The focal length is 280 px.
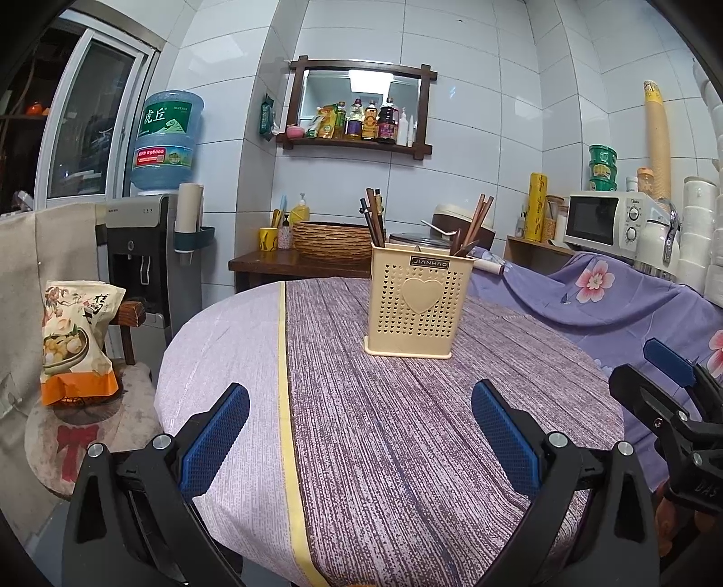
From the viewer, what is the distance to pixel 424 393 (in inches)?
12.42

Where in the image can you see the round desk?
(406, 452)

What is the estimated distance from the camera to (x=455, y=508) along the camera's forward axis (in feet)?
0.533

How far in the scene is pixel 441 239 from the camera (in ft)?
3.402

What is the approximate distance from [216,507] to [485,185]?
5.209 ft

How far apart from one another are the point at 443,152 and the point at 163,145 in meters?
1.277

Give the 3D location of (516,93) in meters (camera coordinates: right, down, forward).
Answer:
(0.912, -1.237, 1.084)

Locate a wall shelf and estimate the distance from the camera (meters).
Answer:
(357, 143), 1.157 meters

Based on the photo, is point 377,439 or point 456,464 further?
point 377,439

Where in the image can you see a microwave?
(605, 222)

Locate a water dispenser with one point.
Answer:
(144, 253)

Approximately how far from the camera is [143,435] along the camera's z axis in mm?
275

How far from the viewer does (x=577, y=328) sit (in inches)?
25.69

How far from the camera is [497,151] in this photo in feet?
4.003

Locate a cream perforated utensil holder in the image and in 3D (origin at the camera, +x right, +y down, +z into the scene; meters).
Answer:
(417,299), at (0.077, -0.006, 0.372)

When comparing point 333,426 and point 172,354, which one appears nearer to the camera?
point 333,426

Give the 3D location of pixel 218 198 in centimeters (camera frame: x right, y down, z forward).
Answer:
(-56.8, -41.8, 93.9)

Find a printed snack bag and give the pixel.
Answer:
[76, 338]

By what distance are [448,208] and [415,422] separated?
1.089 meters

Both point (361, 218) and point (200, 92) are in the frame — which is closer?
point (200, 92)

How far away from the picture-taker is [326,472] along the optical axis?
0.195 meters

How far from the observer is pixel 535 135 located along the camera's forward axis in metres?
1.165

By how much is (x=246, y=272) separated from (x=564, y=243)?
1386 millimetres
